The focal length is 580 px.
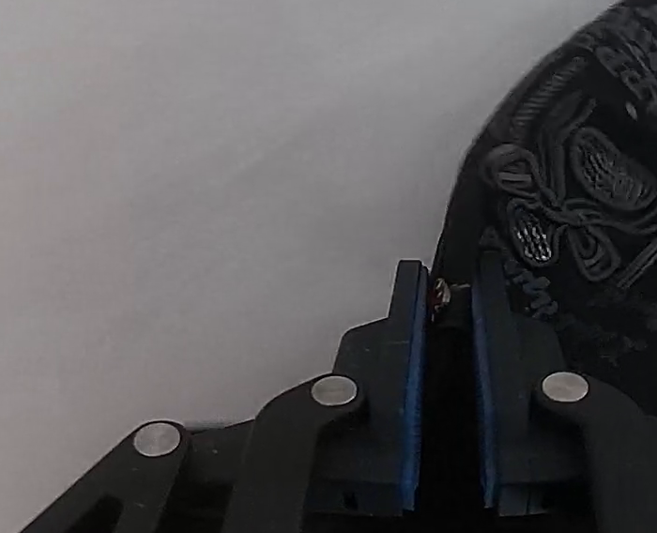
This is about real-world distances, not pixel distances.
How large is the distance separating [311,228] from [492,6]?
0.11 metres

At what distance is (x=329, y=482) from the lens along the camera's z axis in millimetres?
75

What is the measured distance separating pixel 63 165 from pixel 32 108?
1.49 inches

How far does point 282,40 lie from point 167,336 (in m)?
0.12

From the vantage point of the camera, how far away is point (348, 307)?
173mm

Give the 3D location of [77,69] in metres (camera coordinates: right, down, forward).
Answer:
(-0.111, -0.076, 0.220)

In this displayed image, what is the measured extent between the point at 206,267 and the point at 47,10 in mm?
162

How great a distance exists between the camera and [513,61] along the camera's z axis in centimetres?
19.0

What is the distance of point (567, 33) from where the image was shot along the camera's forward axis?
0.623 ft

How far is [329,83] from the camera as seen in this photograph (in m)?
0.20

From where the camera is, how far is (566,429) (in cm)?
7.7

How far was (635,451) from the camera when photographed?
6.7 centimetres

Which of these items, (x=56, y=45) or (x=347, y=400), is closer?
(x=347, y=400)

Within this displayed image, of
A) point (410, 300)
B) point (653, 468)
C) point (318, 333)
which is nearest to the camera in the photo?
point (653, 468)

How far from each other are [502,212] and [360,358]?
58mm

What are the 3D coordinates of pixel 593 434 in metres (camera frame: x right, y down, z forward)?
(0.035, 0.025, 0.072)

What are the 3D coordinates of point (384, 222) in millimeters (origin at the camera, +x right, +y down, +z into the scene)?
(17, -14, 179)

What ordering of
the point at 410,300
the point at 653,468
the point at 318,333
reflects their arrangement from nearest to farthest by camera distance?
the point at 653,468 → the point at 410,300 → the point at 318,333

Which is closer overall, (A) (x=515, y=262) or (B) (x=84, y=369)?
(A) (x=515, y=262)

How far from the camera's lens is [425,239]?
6.90 inches

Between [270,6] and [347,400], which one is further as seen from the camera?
[270,6]

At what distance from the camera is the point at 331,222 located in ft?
0.60

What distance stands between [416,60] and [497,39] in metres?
0.03
